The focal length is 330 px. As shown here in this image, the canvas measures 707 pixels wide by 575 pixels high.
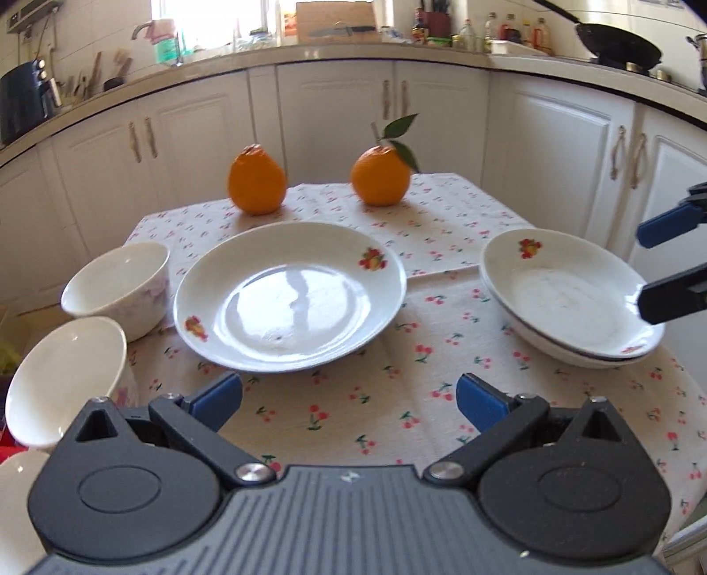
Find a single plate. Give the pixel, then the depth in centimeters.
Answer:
(290, 297), 28.2 centimeters

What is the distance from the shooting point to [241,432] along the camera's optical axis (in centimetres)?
18.3

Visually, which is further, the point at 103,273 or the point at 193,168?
the point at 193,168

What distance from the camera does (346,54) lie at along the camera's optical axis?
0.803 m

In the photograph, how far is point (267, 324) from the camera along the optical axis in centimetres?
25.6

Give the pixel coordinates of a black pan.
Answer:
(619, 44)

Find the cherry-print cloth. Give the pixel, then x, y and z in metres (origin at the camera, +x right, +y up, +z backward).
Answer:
(398, 416), at (0.029, -0.072, -0.190)

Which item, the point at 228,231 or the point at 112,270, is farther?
the point at 228,231

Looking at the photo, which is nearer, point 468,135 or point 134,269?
point 134,269

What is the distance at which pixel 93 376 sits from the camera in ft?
0.606

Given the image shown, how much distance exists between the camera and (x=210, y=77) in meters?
0.776

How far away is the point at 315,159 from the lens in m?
1.038

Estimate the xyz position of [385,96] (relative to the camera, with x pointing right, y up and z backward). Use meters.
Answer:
(0.115, 0.667, -0.942)

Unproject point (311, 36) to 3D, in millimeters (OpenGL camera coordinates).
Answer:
(-164, 1109, -1067)

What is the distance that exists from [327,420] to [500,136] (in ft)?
3.922

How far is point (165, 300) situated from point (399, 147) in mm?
332

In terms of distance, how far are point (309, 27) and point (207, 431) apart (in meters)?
1.543

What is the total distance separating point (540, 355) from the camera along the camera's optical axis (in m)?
0.219

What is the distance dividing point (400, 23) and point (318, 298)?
5.100 feet

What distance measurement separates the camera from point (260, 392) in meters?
0.209
